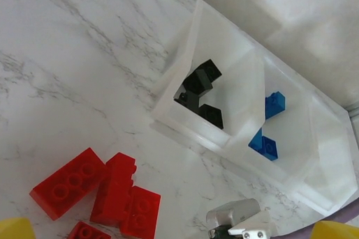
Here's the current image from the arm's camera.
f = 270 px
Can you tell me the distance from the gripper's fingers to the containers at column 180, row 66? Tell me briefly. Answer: Something like 241 millimetres.
